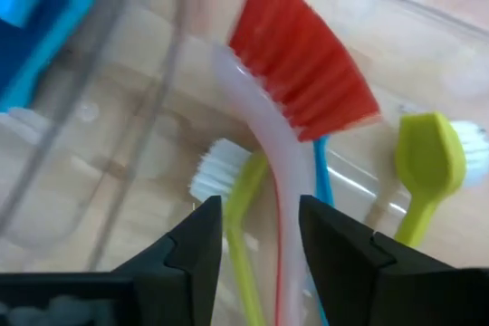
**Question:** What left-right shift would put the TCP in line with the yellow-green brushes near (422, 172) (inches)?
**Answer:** 3.3 inches to the right, roughly.

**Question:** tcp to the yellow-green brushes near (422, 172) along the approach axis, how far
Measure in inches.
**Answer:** 1.7 inches from the fingertips.

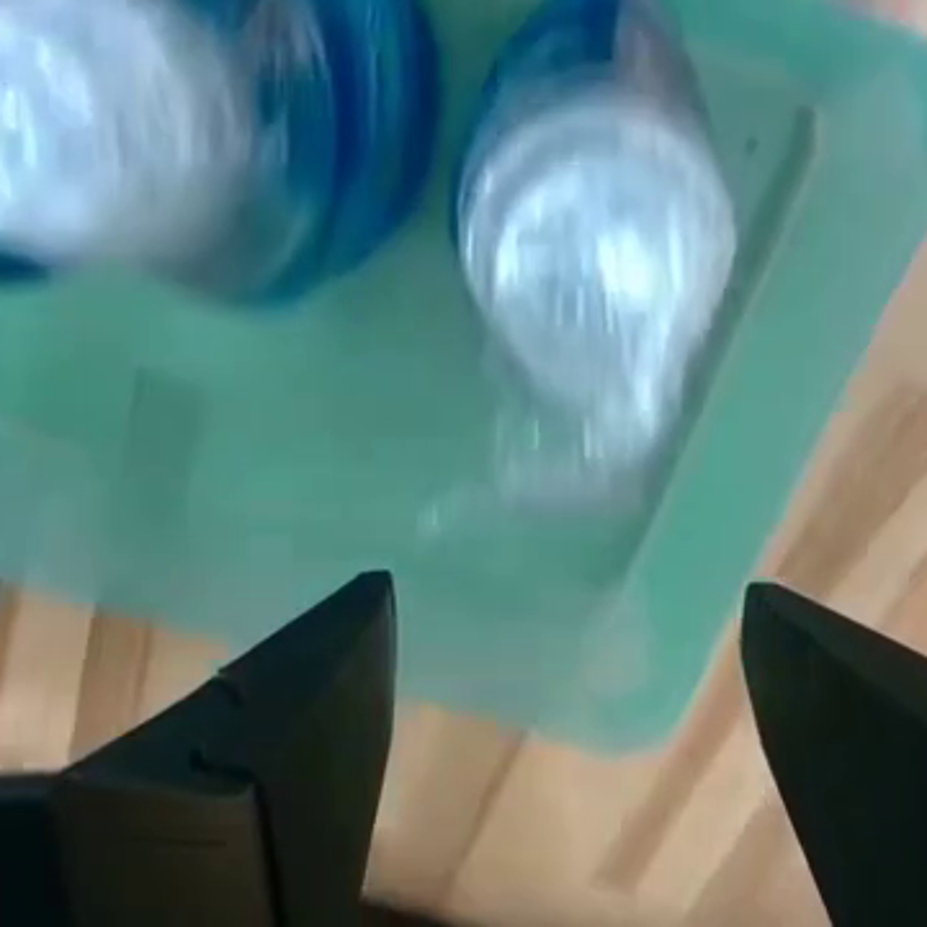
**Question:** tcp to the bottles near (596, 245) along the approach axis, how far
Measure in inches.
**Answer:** 0.7 inches from the fingertips.

